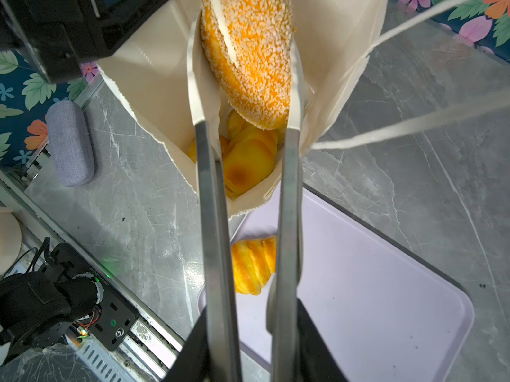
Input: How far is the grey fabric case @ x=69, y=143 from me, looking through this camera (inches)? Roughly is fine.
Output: 15 inches or so.
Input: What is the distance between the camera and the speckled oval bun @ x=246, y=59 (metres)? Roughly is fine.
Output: Roughly 0.12 metres from the viewpoint.
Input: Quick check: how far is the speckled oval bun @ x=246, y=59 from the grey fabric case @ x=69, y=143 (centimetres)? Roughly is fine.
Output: Straight line: 43 centimetres.
